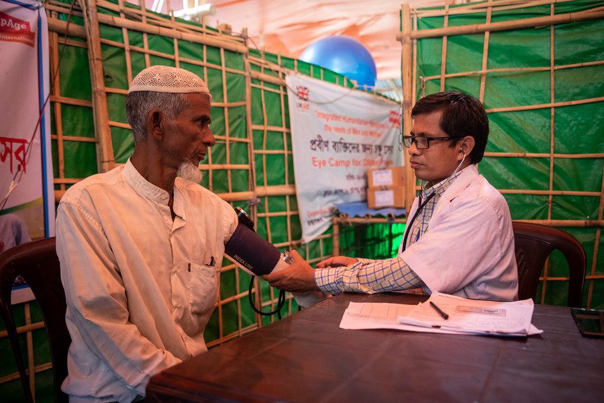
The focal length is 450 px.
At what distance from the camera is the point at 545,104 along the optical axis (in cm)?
345

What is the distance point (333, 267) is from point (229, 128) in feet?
6.41

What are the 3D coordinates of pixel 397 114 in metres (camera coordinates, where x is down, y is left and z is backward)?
(-1.23, -1.36, -6.34)

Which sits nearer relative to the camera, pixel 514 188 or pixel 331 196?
pixel 514 188

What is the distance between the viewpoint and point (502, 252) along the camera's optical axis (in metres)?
1.73

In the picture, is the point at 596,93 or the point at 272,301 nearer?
the point at 596,93

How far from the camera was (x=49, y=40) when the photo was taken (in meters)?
2.56

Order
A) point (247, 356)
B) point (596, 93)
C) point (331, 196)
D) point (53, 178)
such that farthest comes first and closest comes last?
point (331, 196), point (596, 93), point (53, 178), point (247, 356)

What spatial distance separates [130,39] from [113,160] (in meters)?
0.85

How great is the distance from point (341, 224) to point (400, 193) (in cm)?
74

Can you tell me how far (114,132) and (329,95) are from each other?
2674 millimetres

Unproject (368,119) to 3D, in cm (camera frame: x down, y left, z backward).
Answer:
(-104, -85, -569)

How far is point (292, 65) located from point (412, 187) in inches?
72.2

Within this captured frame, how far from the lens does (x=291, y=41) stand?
25.0ft

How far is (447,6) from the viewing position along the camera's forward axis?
11.5 ft

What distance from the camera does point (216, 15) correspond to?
657 centimetres

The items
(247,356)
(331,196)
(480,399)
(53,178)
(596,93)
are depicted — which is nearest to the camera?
(480,399)

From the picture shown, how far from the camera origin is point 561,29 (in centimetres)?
335

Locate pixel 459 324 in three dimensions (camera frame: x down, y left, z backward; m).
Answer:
(0.35, -0.44, -1.26)

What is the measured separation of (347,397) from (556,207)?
3.32m

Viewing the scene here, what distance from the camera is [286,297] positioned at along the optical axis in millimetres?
4598

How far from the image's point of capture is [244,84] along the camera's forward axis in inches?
151

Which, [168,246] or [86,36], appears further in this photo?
[86,36]
